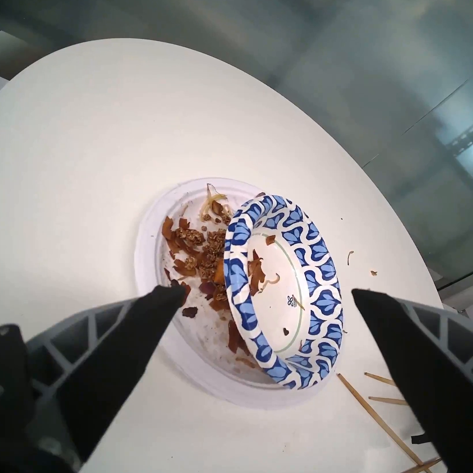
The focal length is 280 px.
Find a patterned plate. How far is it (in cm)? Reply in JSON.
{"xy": [290, 323], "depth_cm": 30.3}
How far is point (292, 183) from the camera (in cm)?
50.6
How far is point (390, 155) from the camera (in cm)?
103.7
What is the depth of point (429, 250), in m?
1.515
